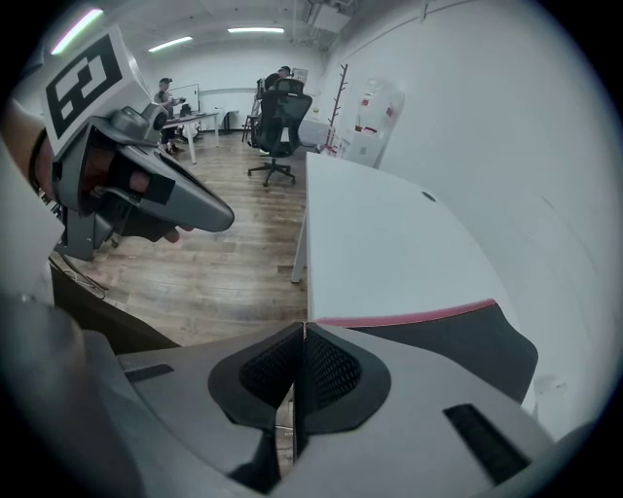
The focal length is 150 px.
Measure how much further back the spot at pixel (x=367, y=206) is relative to the spot at pixel (x=328, y=254).
(A) 6 cm
(B) 10 cm
(C) 2 cm
(D) 3 cm
-> B
Estimate how far from the lens the spot at pixel (x=282, y=140) is.
(A) 77 cm
(B) 43 cm
(C) 137 cm
(D) 243 cm
-> C
For this image, is the camera closer to the spot at pixel (x=254, y=165) or not, when compared with the spot at pixel (x=231, y=127)?
(A) Yes
(B) No
-> A
Which is more close to camera, the spot at pixel (x=266, y=146) or the spot at pixel (x=246, y=290)?
(A) the spot at pixel (x=266, y=146)
(B) the spot at pixel (x=246, y=290)
-> B
